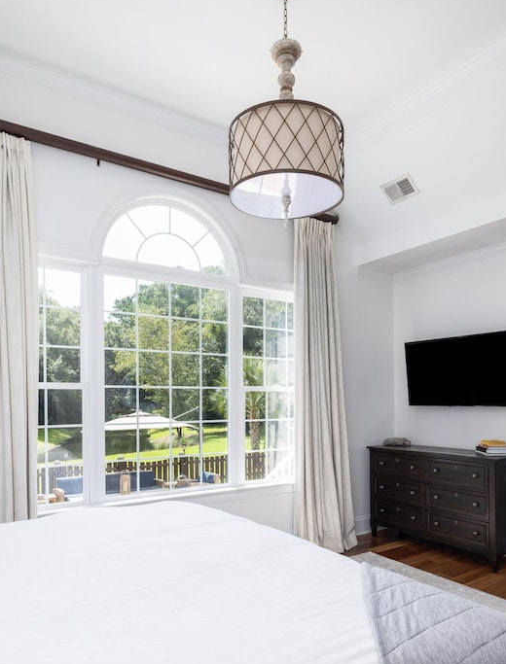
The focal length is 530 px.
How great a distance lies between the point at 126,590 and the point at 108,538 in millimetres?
498

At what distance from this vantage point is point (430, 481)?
13.4ft

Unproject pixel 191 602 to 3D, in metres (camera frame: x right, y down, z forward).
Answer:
(-0.16, 0.69, 1.31)

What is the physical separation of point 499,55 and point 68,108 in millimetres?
2615

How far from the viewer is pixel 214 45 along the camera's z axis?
306cm

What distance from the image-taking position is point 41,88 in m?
3.36

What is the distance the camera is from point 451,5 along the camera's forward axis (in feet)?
9.01

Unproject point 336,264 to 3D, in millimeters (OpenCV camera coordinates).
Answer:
(740, -592, 4690)

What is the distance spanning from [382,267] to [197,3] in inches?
110

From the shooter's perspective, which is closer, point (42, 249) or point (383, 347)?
point (42, 249)

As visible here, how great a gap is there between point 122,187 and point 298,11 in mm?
1564

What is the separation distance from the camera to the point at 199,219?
4.06 metres

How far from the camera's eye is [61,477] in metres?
3.30

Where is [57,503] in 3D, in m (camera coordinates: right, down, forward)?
(-1.21, 1.07, 3.25)

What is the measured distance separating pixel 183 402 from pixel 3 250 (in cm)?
157

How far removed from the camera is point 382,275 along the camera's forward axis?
5.05 meters

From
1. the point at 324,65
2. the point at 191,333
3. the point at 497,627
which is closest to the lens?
the point at 497,627

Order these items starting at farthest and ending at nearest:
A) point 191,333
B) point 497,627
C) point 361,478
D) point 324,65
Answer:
point 361,478, point 191,333, point 324,65, point 497,627

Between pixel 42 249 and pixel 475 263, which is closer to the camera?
pixel 42 249

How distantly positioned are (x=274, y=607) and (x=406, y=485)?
10.8 ft

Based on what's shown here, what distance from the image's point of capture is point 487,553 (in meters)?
3.65

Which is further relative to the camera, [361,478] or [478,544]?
[361,478]

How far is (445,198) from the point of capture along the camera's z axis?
391 centimetres
